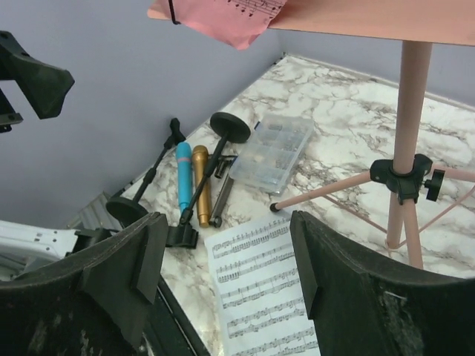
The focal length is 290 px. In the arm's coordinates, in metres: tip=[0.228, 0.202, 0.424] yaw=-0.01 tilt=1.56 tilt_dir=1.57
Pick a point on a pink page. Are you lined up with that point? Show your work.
Pink page: at (234, 22)
Spot straight below the gripper: (324, 350)
Offset right in the image: about 0.020 m (measured in the arm's xy plane; from this camera angle, the point appears left of the landing spot)
Offset up in the image: about 0.115 m
Image right, in the arm's axes = (cos(yaw), sin(yaw)) = (cos(-0.01), sin(-0.01)) = (1.000, -0.010)
Image up, in the arm's axes = (-sin(yaw), cos(yaw)) = (0.010, 1.000)
Move = offset right * image right + offset up * image up = 0.020 * (1.000, -0.010) + 0.115 * (0.010, 1.000) = (0.021, 0.115) m
Goal = tip + move = (0.228, 0.202) + (0.021, 0.115) = (0.249, 0.317) m
Distance to move = sqrt(0.021^2 + 0.115^2) = 0.117 m
Lined up (within 0.02 m)? 0.117 >= 0.02, so no
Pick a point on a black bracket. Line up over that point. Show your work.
Black bracket: at (406, 185)
Spot straight below the gripper: (324, 350)
Offset right in the image: about 0.134 m
Offset up in the image: about 0.107 m
Image right, in the arm's axes = (cos(yaw), sin(yaw)) = (cos(-0.01), sin(-0.01)) = (1.000, -0.010)
Image up, in the arm's axes = (-sin(yaw), cos(yaw)) = (0.010, 1.000)
Move = offset right * image right + offset up * image up = 0.134 * (1.000, -0.010) + 0.107 * (0.010, 1.000) = (0.135, 0.106) m
Goal = tip + move = (0.228, 0.202) + (0.135, 0.106) = (0.363, 0.308) m
Distance to move = sqrt(0.135^2 + 0.106^2) = 0.172 m
Lined up already (within 0.02 m)? 0.172 >= 0.02, so no
